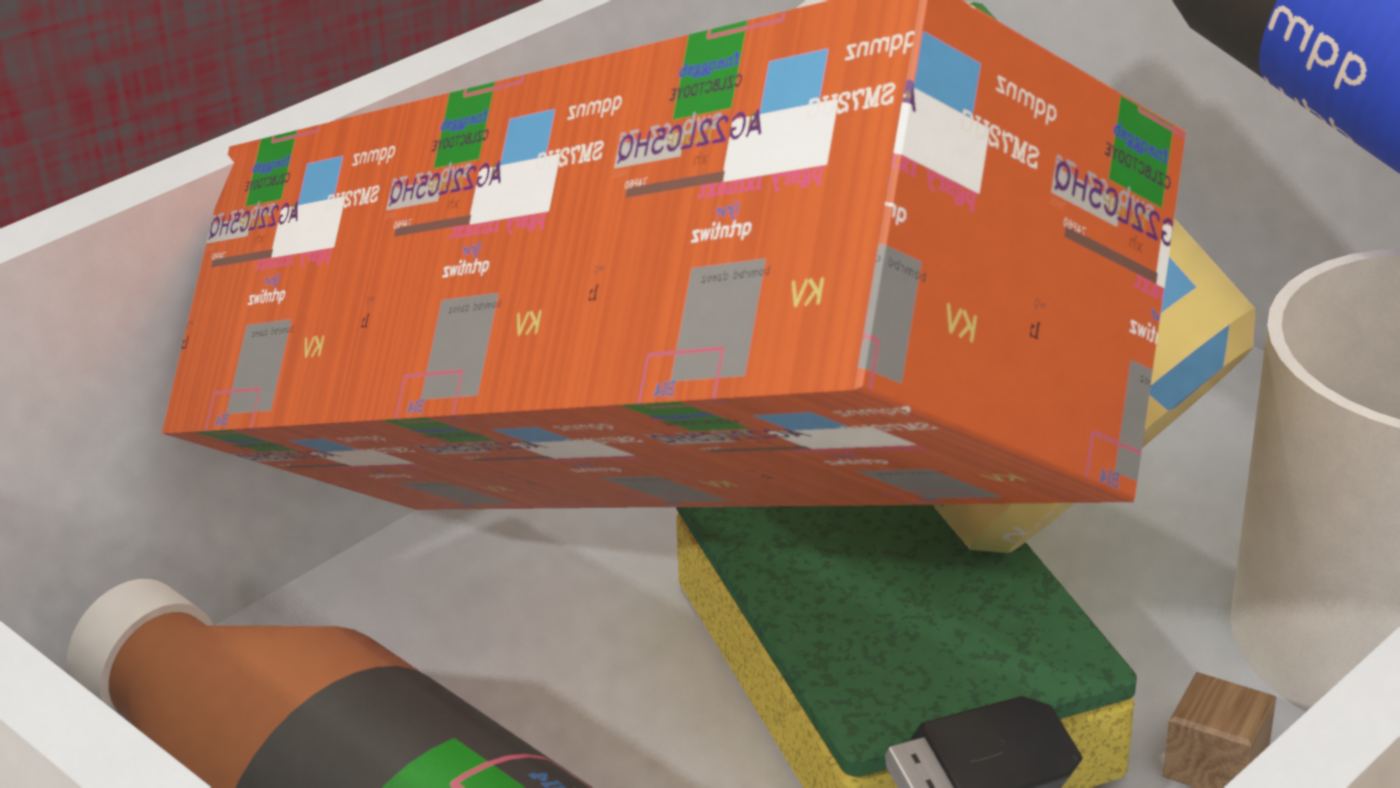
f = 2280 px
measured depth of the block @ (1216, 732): 0.490 m.
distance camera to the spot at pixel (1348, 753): 0.339 m.
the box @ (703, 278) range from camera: 0.375 m.
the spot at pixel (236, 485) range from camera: 0.547 m.
